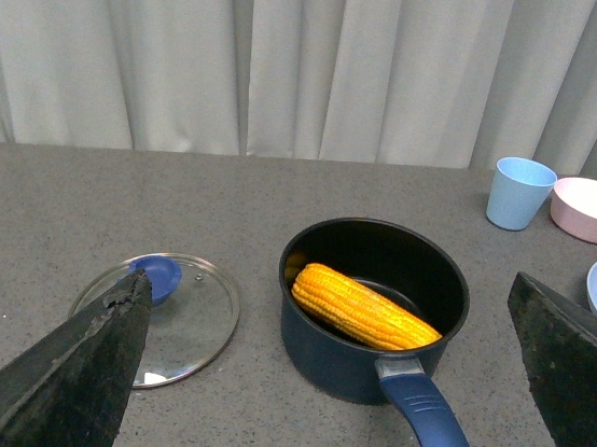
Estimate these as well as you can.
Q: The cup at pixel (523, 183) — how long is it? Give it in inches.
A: 4 inches.
